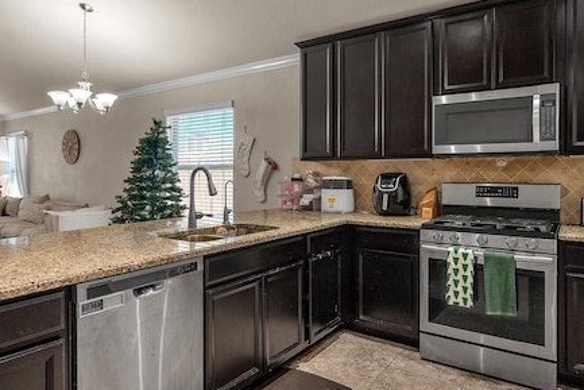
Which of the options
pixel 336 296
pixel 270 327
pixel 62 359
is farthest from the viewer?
pixel 336 296

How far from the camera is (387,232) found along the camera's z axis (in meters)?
3.01

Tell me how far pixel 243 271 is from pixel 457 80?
202 cm

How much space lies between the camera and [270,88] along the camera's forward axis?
4.27m

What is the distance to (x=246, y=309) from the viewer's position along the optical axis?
7.38ft

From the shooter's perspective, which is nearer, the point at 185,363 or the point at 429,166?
the point at 185,363

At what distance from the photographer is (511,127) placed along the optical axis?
277cm

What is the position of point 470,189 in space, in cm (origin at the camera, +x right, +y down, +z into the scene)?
(133, -4, 319)

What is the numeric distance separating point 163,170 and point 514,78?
3.62m

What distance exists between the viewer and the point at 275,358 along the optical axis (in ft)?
8.17

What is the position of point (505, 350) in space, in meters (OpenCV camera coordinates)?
(1.28, 0.93, 2.58)

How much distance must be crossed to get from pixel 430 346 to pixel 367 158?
1.44 m

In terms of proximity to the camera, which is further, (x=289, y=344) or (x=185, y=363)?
(x=289, y=344)

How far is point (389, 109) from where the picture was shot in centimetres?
327

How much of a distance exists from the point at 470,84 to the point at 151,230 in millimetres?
2343

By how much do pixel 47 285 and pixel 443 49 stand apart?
9.40ft

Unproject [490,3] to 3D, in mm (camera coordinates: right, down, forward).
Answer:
(1319, -1281, 2844)

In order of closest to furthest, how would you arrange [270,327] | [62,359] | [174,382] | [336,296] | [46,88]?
[62,359]
[174,382]
[270,327]
[336,296]
[46,88]

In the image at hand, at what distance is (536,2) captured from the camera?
2.72 m

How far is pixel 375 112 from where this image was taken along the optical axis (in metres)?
3.33

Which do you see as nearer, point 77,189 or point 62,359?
point 62,359

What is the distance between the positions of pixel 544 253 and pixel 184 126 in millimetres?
4020

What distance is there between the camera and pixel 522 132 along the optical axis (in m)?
2.73
